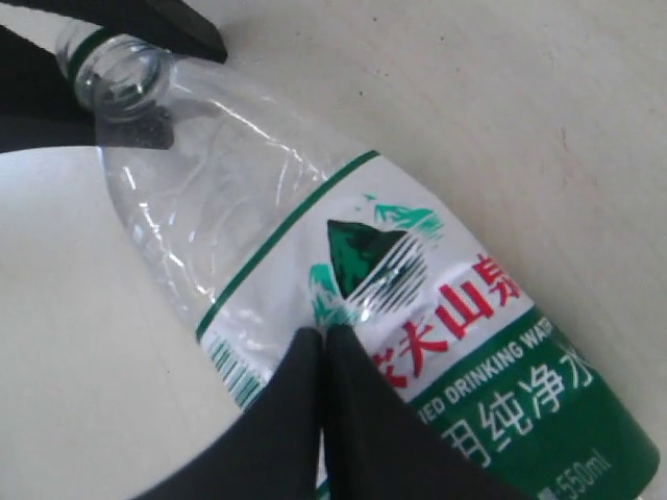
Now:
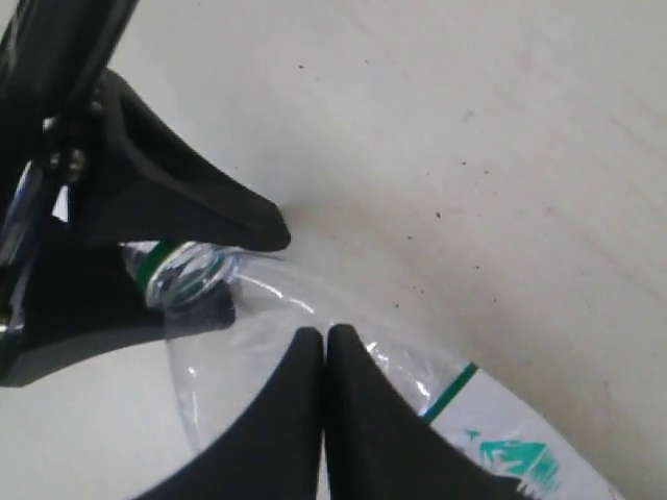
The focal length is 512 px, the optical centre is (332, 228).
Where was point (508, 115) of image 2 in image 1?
out of view
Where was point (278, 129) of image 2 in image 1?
out of view
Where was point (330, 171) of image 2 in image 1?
out of view
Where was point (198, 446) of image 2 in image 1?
[149, 258]
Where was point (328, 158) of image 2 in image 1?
out of view
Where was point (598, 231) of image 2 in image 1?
out of view
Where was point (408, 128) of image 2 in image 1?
out of view
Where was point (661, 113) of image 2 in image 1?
out of view
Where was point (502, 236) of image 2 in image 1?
out of view
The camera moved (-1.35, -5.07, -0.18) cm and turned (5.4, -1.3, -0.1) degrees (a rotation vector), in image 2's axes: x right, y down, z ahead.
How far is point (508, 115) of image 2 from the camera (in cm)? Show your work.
Same point in image 1: out of view, so can't triangulate
Estimated depth ≈ 12.9 cm
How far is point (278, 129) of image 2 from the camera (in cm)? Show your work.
Same point in image 1: out of view, so can't triangulate
Estimated depth ≈ 16.3 cm
